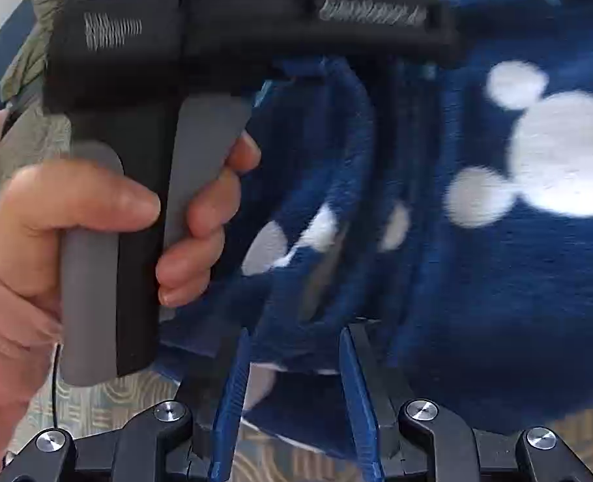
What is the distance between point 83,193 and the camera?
108 mm

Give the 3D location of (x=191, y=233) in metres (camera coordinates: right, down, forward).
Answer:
(-0.038, -0.003, 0.145)

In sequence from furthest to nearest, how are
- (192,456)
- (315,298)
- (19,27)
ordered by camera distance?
1. (19,27)
2. (315,298)
3. (192,456)

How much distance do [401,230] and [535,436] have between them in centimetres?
10.0

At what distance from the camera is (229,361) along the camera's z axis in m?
0.102

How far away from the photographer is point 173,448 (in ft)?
0.238

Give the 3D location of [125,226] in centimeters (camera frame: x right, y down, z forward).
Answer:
(-5.3, -0.4, 11.7)

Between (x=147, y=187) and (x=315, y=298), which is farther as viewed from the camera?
(x=315, y=298)

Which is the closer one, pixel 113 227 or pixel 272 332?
pixel 113 227

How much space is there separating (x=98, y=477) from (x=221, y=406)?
0.107 feet

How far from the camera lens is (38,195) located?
107 millimetres

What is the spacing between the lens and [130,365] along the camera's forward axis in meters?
0.142

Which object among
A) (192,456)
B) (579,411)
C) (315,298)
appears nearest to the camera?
(192,456)

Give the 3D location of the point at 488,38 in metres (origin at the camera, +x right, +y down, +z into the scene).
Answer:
(0.093, -0.097, 0.160)

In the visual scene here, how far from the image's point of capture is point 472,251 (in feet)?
0.450

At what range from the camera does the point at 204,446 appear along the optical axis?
2.87 inches

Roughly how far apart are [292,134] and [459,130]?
0.082 metres

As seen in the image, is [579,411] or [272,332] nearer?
[579,411]

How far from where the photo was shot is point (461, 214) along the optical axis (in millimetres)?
144

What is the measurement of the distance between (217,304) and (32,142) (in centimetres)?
87.1

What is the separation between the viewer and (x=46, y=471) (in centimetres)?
5.7

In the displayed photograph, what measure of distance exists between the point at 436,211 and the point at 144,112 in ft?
0.365
